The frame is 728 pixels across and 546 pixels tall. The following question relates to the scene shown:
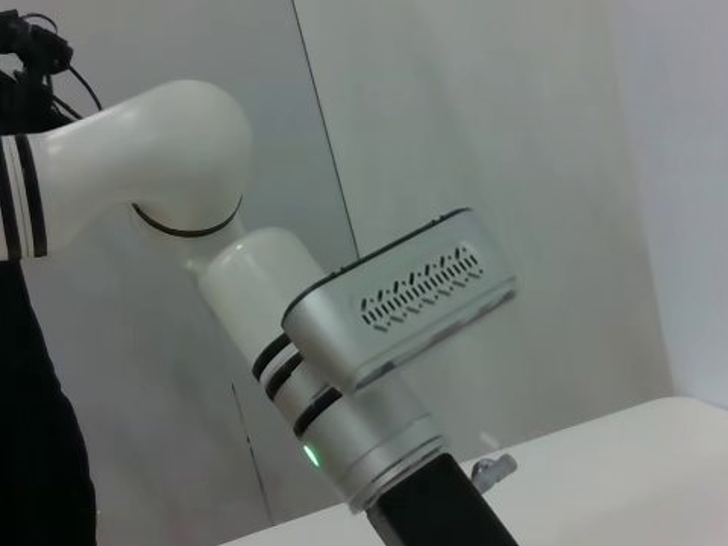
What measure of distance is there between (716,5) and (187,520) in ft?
5.608

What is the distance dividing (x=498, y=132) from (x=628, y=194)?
30.1 centimetres

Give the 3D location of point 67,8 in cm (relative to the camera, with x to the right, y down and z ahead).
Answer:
(-60.6, -54.1, 191.7)

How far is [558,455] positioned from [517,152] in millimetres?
597

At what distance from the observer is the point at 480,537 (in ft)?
1.311

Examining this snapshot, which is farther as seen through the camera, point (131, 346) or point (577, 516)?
point (131, 346)

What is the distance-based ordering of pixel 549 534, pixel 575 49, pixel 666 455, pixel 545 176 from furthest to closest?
pixel 545 176 → pixel 575 49 → pixel 666 455 → pixel 549 534

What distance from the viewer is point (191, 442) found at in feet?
6.734

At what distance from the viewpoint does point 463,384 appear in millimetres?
1706

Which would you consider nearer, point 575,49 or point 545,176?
point 575,49

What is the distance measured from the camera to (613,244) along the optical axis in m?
1.115

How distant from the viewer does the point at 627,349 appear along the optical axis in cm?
114.5

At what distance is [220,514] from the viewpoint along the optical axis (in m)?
2.091

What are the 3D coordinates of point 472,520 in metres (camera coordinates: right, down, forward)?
(0.048, 0.109, 0.402)

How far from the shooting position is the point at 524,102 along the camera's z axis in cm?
123.0

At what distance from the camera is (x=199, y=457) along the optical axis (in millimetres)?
2061

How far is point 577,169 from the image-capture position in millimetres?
1148

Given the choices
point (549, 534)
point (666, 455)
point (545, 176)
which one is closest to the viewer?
point (549, 534)

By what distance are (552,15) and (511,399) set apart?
0.651 metres

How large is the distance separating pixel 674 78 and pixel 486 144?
0.609m

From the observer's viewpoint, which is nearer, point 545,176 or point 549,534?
point 549,534

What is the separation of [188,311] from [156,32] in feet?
1.953

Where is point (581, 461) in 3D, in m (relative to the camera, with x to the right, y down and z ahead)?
(0.180, 0.156, 0.757)
